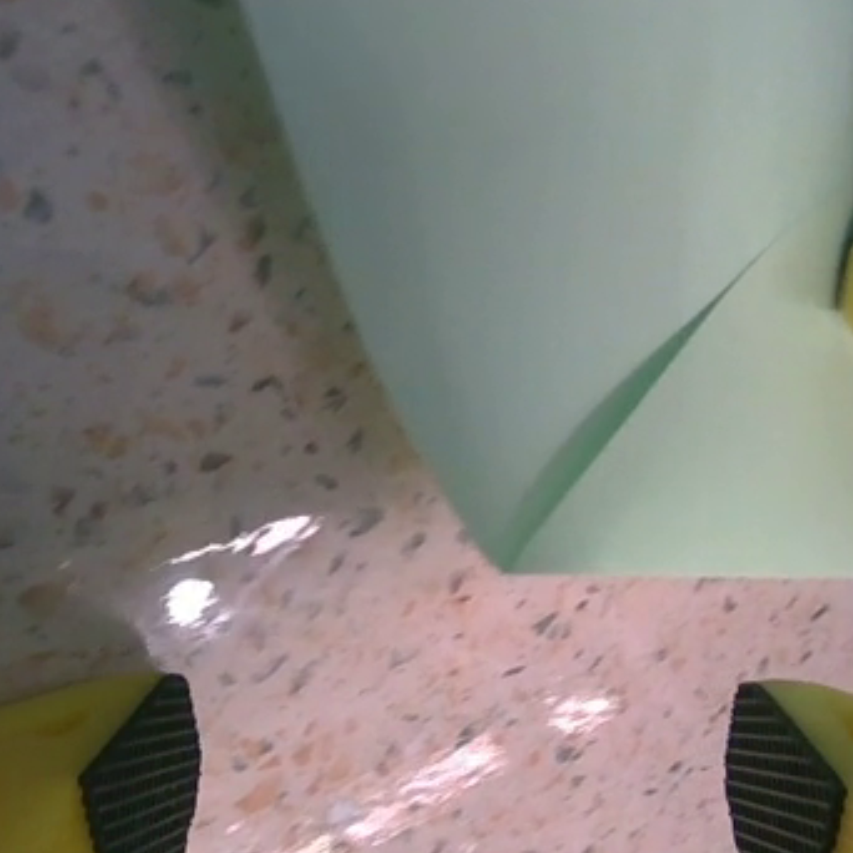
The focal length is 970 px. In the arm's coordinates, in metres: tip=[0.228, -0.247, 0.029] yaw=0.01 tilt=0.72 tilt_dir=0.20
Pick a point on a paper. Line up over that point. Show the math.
Paper: at (562, 3)
Going straight down, the gripper lands at: (341, 625)
Error right in the picture ≈ 0.031 m
Error up in the picture ≈ 0.065 m
Picture right, in the arm's axes = (cos(yaw), sin(yaw)) = (cos(0.01), sin(0.01)) = (1.000, 0.010)
Picture up, in the arm's axes = (-sin(yaw), cos(yaw)) = (-0.010, 1.000)
Move = error right * picture right + error up * picture up = 0.031 * (1.000, 0.010) + 0.065 * (-0.010, 1.000) = (0.030, 0.065) m
New position = tip + move = (0.228, -0.247) + (0.030, 0.065) = (0.258, -0.182) m
Length of the move = sqrt(0.030^2 + 0.065^2) = 0.072 m
Lined up before moving (within 0.02 m)? 0.072 >= 0.02, so no
